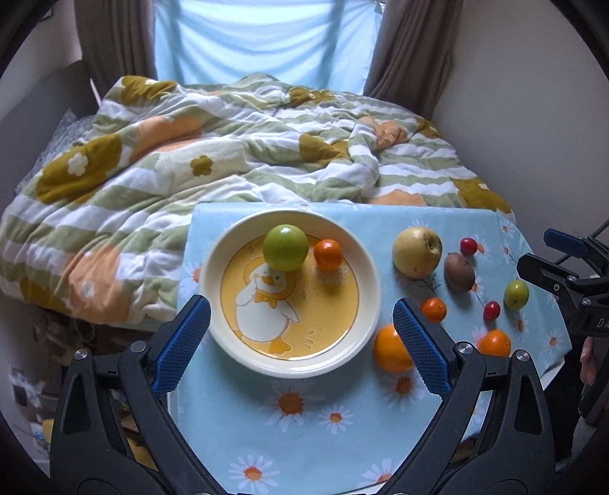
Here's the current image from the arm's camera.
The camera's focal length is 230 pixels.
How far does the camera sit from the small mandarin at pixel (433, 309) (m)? 0.249m, roughly.
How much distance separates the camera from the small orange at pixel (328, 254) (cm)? Estimated at 26.5cm.
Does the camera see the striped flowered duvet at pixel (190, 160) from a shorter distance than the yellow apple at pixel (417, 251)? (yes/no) No.
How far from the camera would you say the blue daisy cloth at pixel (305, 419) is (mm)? I'd say 187mm.
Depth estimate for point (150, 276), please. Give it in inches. The camera is 16.5in from point (150, 276).
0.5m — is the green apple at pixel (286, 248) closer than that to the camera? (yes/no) Yes.
